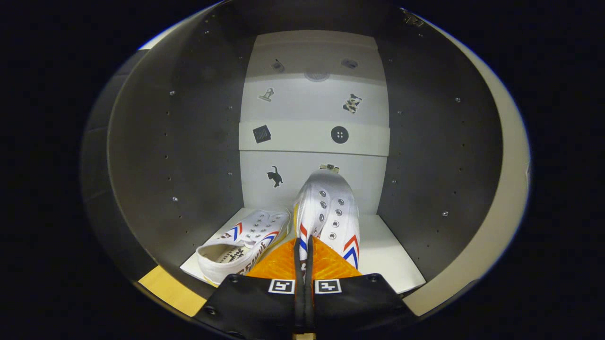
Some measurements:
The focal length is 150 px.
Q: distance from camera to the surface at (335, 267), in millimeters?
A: Looks like 86 millimeters.
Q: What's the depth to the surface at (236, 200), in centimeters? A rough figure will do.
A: I'd say 33 centimeters.
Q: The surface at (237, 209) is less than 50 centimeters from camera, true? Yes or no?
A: yes
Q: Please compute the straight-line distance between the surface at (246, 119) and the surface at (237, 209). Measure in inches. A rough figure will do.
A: Just about 10 inches.
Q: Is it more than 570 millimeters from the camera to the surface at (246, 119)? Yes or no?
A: no
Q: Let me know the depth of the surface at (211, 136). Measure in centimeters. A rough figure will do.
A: Roughly 22 centimeters from the viewpoint.
